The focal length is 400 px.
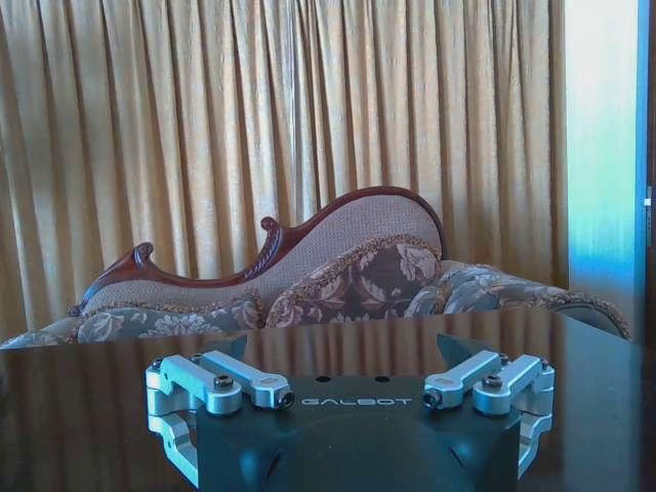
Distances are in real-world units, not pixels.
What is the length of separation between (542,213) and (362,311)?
1.578m

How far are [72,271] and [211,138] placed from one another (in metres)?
1.111

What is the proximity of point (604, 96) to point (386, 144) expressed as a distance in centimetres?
107.3

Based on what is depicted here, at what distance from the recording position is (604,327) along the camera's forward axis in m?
1.013

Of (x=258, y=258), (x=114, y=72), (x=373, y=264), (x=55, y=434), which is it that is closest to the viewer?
(x=55, y=434)

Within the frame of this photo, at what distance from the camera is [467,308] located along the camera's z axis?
104.6 cm

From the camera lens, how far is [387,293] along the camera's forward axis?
155.2 cm

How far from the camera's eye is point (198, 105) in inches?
87.74

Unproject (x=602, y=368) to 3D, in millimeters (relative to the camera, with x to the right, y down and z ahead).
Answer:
(307, 132, 437)

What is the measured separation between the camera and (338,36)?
2.293m

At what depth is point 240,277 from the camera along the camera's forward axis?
1.817 meters

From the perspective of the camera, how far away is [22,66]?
2148 millimetres

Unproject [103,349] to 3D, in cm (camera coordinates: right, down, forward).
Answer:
(-33.2, 15.1, 59.9)

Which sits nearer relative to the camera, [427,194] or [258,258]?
[258,258]

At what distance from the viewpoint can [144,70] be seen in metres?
2.208

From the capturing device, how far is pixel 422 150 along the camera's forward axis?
2401mm

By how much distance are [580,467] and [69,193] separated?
2576 mm

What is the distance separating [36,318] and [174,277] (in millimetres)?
1093

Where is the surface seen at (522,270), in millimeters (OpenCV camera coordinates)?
(1243, 134, 2499)

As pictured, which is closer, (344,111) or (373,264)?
(373,264)

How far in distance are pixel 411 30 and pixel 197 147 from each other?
142.1cm

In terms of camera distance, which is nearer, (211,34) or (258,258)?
(258,258)

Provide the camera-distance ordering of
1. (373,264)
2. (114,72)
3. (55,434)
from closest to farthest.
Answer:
(55,434)
(373,264)
(114,72)
